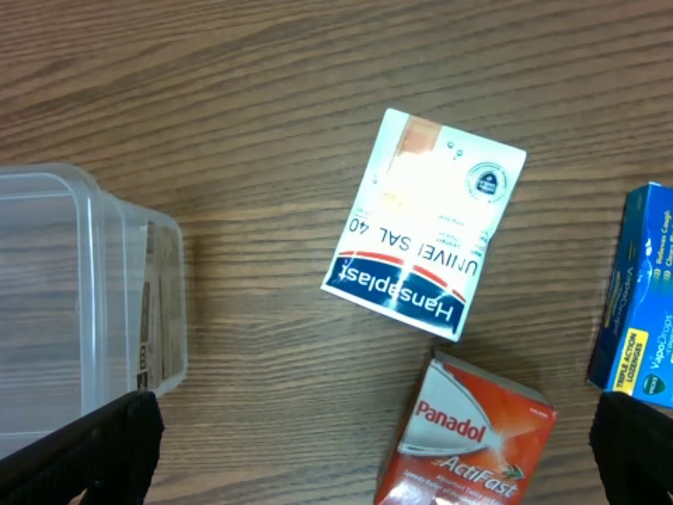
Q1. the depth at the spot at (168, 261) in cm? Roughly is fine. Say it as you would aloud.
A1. twenty-six centimetres

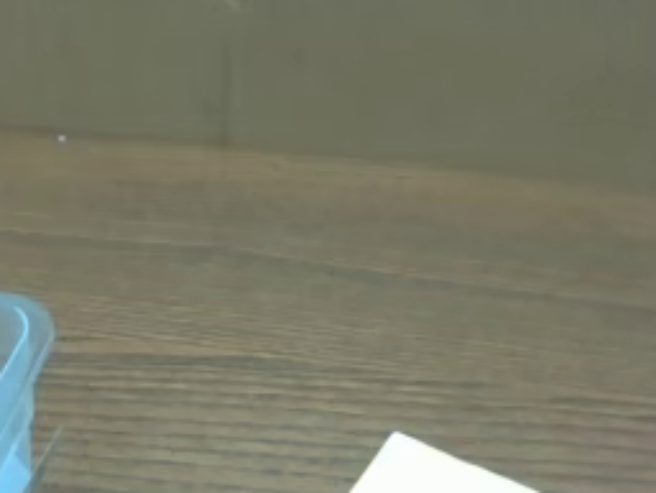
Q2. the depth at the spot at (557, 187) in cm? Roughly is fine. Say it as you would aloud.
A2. sixty-two centimetres

